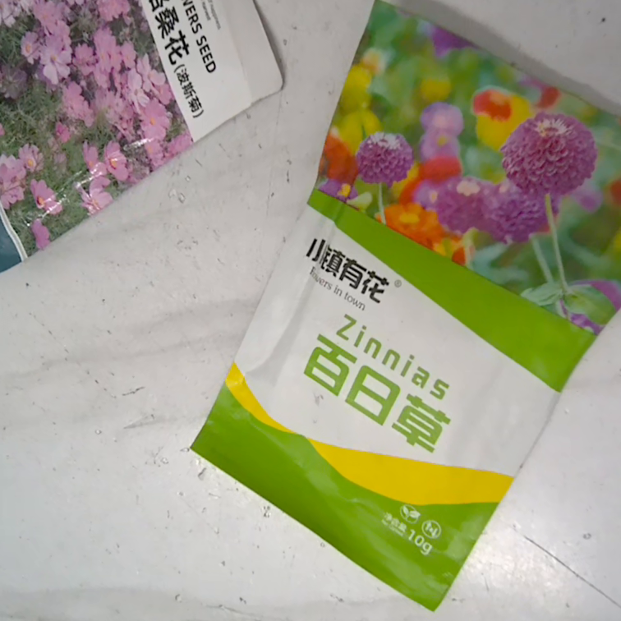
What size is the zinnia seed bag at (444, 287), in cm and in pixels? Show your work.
Physical size ~ 18.3 cm
Opposite edges: (325, 538), (541, 83)
Size in pixels = sqrt((541 - 325)**2 + (538 - 83)**2) = 504 px
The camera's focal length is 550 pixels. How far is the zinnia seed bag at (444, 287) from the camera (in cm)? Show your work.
Distance = focal length * physical size / size in pixels = 550 * 18.3 / 504 = 20.0 cm
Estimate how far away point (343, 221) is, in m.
0.215
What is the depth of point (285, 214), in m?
0.231
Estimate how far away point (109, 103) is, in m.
0.256
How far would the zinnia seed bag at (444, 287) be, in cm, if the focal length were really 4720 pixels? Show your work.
Distance = focal length * physical size / size in pixels = 4720 * 18.3 / 504 = 171.4 cm
